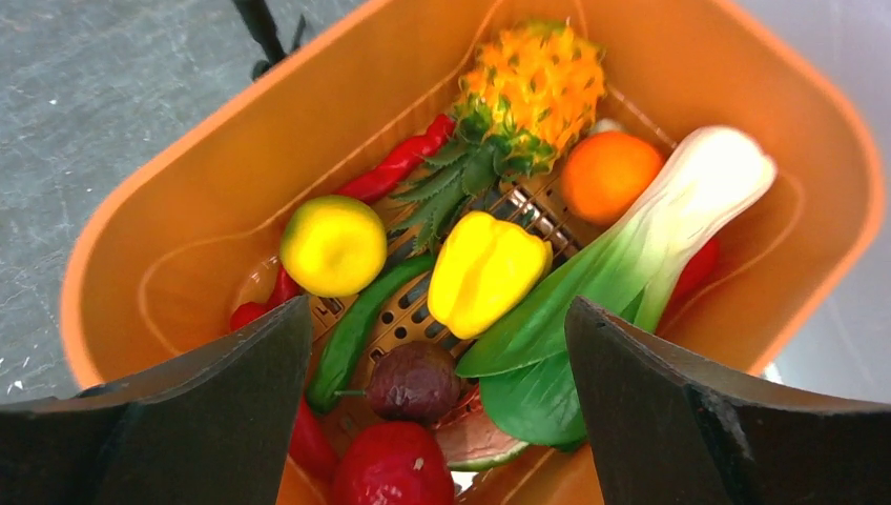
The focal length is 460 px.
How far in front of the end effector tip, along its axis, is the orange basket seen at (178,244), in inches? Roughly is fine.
Something like 3 inches.
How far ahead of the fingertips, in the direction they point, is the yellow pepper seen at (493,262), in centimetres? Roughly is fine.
10 centimetres or so.
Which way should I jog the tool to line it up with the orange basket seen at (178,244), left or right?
I'm going with left.
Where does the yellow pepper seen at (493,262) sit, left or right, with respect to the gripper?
Right, no doubt.
